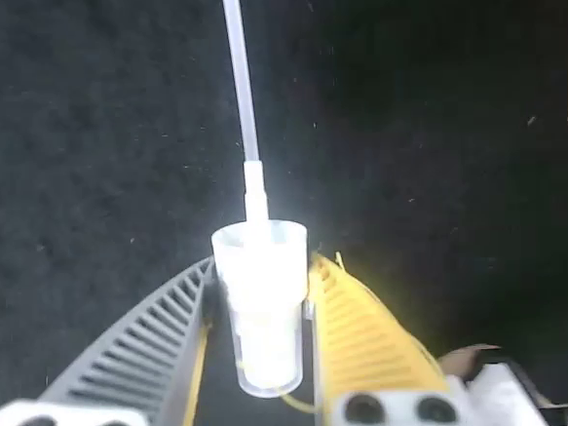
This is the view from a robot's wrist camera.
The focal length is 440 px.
### What's the camera depth reading for point (384, 164)? Tell me briefly.
The depth at point (384, 164) is 20.2 cm.

### Compared with point (364, 318), is point (74, 39) closer to the camera?
no

### Determine the distance from point (564, 356) to point (74, 39). Tell me briefly.
The Euclidean distance from point (564, 356) to point (74, 39) measures 28.9 cm.

### is point (564, 356) more distant from the lens than point (472, 102)
yes

### How far away does point (369, 56) sit from the point where this was shot? Answer in a sentence.
From the viewpoint of this photo, point (369, 56) is 18.3 cm away.

### i need the depth for point (286, 81)
Answer in a sentence.
In this image, the depth of point (286, 81) is roughly 18.7 cm.

